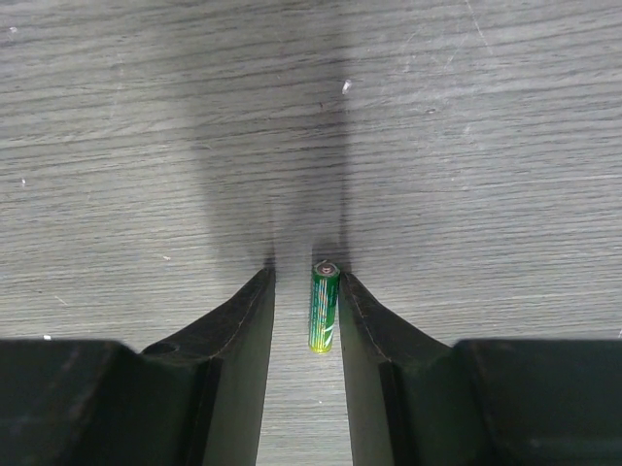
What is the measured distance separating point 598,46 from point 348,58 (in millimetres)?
67

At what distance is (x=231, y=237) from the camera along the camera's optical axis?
0.140 m

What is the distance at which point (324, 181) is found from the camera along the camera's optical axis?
0.126 m

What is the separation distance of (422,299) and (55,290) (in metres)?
0.151

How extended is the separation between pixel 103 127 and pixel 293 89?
61 millimetres

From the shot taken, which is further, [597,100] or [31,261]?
[31,261]

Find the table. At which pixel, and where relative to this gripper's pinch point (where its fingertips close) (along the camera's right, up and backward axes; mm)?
[486,146], offset (57, 45, 31)

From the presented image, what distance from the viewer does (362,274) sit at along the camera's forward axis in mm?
148

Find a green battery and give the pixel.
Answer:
(323, 309)

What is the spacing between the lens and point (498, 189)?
0.415ft

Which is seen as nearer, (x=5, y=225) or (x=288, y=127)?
(x=288, y=127)

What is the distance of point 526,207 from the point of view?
0.130 m

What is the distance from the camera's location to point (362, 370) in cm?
7.9

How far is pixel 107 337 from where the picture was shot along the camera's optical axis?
0.563 feet

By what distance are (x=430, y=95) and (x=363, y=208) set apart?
0.136 ft

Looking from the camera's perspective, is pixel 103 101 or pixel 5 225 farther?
pixel 5 225

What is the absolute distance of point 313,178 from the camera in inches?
4.95

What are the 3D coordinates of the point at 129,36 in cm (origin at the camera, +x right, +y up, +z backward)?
(-5.0, 5.4, -10.3)

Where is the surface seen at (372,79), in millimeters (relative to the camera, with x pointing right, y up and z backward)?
(17, 44, -108)
